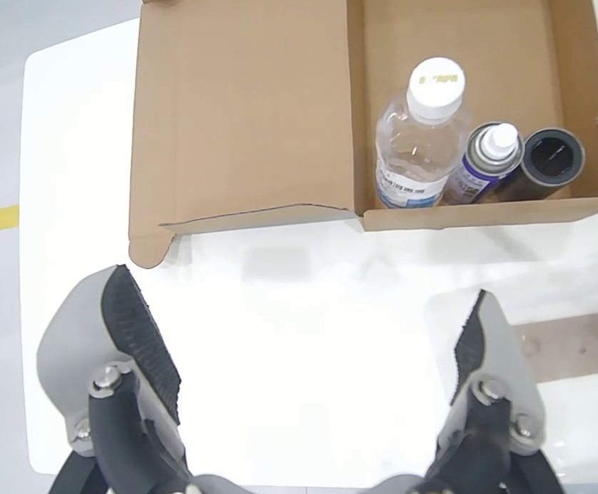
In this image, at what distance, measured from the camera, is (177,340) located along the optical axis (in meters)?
0.405

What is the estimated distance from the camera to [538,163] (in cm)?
28.4

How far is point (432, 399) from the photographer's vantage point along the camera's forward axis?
32.7 centimetres

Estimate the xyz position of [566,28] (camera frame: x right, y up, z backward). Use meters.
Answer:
(0.262, 0.217, -0.325)

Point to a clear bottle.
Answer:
[416, 142]

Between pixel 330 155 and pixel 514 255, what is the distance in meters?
0.209

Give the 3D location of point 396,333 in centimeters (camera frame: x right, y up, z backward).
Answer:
(10.2, -9.0, -34.6)

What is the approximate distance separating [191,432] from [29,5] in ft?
7.315

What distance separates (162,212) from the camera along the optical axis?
40.2 cm

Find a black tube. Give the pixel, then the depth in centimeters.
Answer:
[549, 161], 28.3 centimeters

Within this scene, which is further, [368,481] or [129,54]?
[129,54]

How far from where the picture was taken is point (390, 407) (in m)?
0.336

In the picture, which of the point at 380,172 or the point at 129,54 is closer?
the point at 380,172

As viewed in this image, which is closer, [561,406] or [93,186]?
[561,406]

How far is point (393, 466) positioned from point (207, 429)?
210 millimetres

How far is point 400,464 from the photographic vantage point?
325 millimetres

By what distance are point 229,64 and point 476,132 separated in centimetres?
27.3

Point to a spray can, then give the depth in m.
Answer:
(488, 161), 0.255 m

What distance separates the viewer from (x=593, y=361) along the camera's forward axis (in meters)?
0.296

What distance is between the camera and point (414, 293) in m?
0.348
